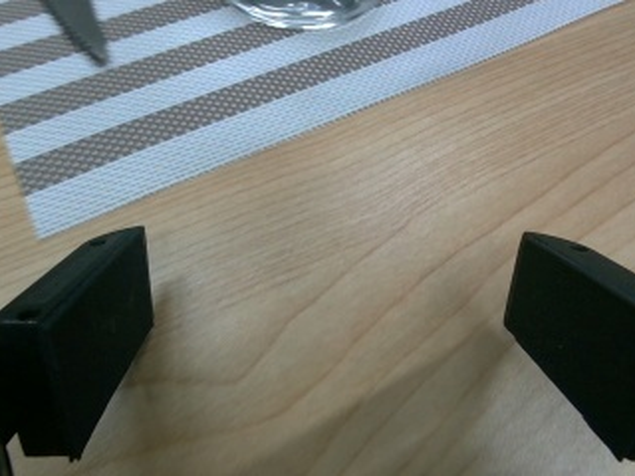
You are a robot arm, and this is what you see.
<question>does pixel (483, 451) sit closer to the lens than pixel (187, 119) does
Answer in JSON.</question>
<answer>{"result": true}</answer>
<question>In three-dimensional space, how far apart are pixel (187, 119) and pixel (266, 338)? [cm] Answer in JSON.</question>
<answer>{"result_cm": 6.9}</answer>
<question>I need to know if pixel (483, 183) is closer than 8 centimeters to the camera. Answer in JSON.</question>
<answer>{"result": false}</answer>
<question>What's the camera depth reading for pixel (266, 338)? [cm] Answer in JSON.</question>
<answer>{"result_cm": 10.1}</answer>
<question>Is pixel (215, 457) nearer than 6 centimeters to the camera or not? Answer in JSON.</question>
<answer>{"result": false}</answer>
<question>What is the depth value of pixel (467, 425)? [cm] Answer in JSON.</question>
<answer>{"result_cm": 9.7}</answer>
